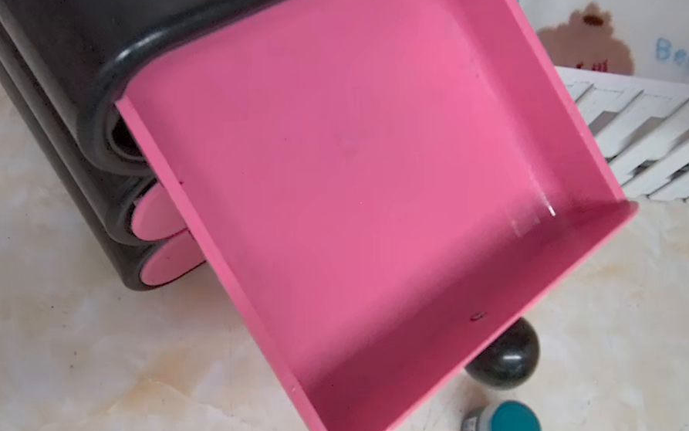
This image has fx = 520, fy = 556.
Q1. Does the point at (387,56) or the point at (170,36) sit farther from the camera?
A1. the point at (387,56)

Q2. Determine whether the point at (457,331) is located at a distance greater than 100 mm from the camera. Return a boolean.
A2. true

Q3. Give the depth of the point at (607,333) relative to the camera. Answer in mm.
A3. roughly 380 mm

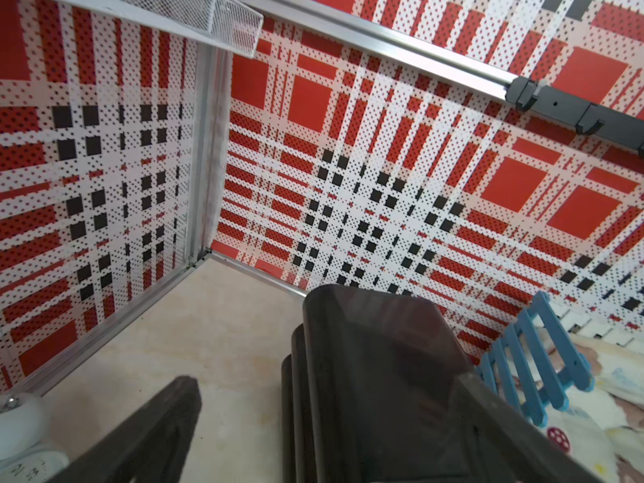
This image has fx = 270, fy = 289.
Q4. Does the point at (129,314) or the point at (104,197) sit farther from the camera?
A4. the point at (129,314)

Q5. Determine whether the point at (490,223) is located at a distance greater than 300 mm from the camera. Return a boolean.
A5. true

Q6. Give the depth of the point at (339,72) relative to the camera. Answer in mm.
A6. roughly 434 mm

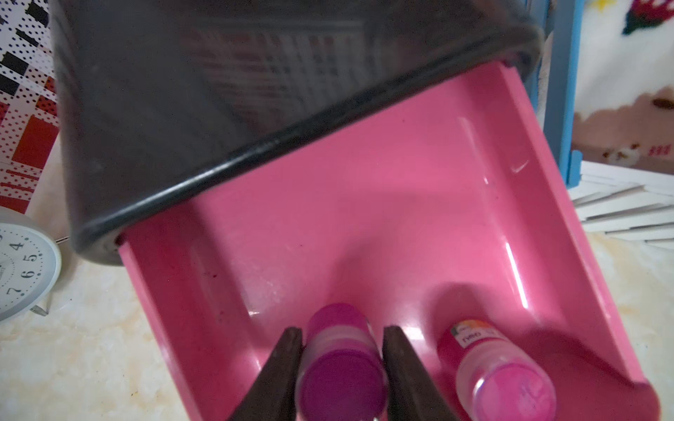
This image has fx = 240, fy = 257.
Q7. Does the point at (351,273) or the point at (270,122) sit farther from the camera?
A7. the point at (351,273)

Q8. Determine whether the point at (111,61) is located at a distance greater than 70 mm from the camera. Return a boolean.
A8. true

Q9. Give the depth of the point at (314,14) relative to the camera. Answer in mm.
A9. roughly 81 mm

